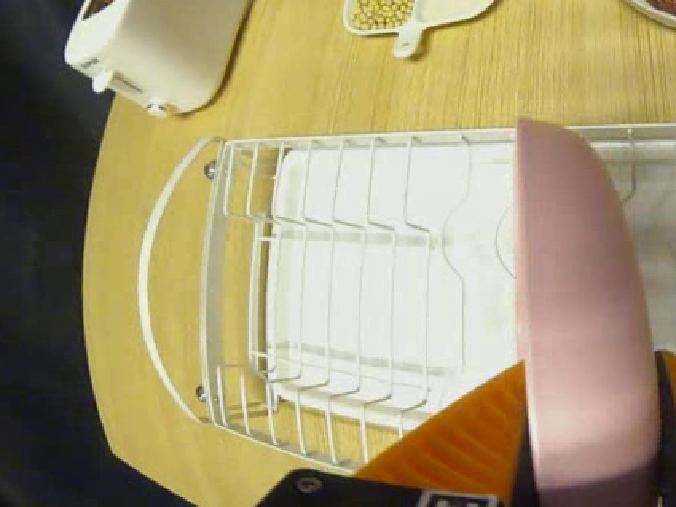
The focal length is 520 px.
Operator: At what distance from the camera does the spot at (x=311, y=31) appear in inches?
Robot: 18 in
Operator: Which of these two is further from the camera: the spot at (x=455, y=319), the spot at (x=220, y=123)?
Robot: the spot at (x=220, y=123)
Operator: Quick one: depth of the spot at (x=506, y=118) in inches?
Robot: 14 in
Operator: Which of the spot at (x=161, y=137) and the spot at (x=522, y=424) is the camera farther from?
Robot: the spot at (x=161, y=137)
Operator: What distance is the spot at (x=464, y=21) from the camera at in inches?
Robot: 15 in
